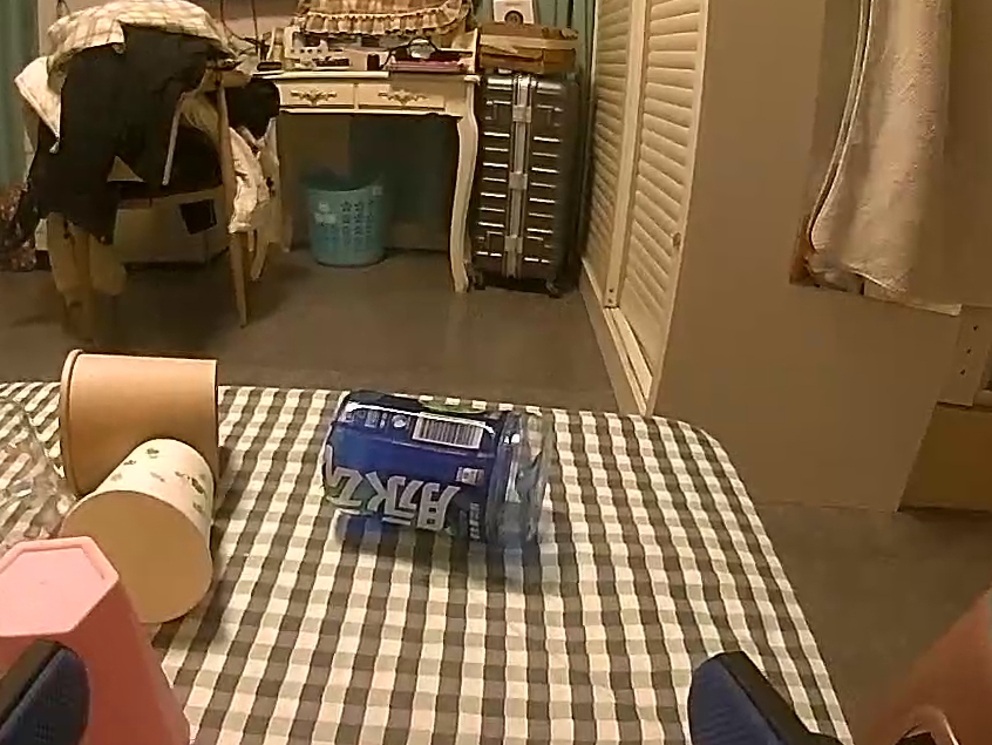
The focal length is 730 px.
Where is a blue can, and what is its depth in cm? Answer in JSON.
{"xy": [447, 466], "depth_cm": 34.7}
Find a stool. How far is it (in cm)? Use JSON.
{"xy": [962, 705], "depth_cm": 36.8}
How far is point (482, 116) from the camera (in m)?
2.046
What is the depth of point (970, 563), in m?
1.102
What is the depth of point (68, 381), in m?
0.369
